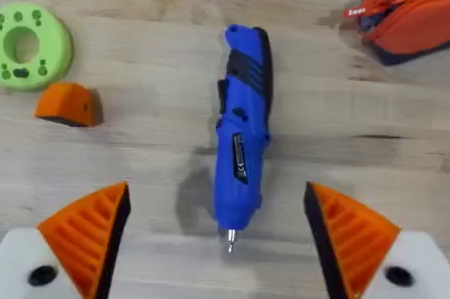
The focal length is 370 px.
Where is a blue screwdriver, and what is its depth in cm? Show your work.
Pixel: (246, 84)
Endpoints: (238, 230), (248, 27)
Size in the image = √((248 − 238)² + (230 − 27)²) = 203 px
Real size ≈ 19.9 cm
Distance = focal length × real size ÷ size in the image = 370 × 19.9 ÷ 203 = 36.3 cm
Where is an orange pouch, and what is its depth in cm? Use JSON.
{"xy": [410, 28], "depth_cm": 32.5}
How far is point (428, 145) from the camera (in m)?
0.40
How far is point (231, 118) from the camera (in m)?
0.36
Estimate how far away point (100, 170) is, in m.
0.40
